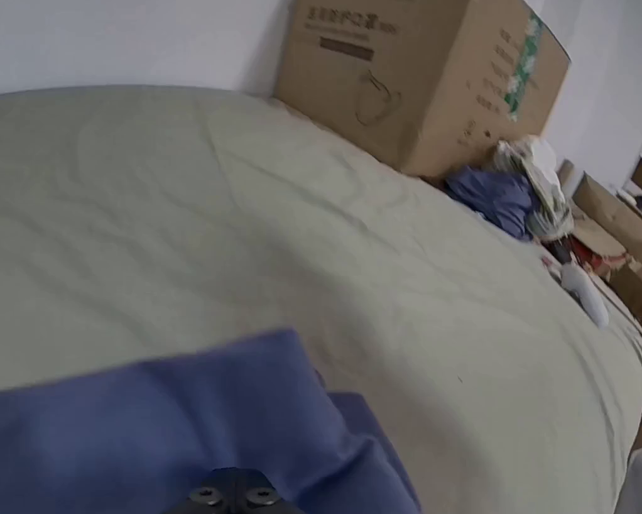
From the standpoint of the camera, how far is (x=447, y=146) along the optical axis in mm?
743

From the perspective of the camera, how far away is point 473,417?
229 mm

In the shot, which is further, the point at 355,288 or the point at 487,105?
the point at 487,105

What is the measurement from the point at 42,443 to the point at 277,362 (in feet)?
0.381

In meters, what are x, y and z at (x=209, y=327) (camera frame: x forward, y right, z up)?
(0.210, -0.069, -0.043)

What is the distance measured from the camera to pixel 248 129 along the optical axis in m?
0.619

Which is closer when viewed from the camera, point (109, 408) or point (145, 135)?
point (109, 408)

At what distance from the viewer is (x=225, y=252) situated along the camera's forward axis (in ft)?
0.922

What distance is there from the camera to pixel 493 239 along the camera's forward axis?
0.580 m

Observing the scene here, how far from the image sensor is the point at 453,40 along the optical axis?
1.922 ft

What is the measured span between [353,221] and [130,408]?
32.7 cm

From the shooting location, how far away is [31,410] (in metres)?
0.105

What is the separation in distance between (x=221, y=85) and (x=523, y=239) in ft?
2.989

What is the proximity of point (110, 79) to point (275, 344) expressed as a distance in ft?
3.202

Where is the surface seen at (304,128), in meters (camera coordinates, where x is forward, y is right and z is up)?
(0.767, -0.026, 0.285)

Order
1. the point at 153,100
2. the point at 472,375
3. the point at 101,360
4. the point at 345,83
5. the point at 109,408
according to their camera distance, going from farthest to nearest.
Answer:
the point at 345,83, the point at 153,100, the point at 472,375, the point at 101,360, the point at 109,408

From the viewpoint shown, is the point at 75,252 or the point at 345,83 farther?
the point at 345,83

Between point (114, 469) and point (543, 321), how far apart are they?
0.479m

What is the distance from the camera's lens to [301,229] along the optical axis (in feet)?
1.160

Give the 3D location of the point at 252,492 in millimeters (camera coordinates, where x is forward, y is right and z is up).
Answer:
(80, -16, -63)

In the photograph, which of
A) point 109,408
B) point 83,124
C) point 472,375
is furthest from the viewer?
point 83,124

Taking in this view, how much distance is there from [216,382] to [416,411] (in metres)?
0.135

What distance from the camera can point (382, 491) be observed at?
0.132m
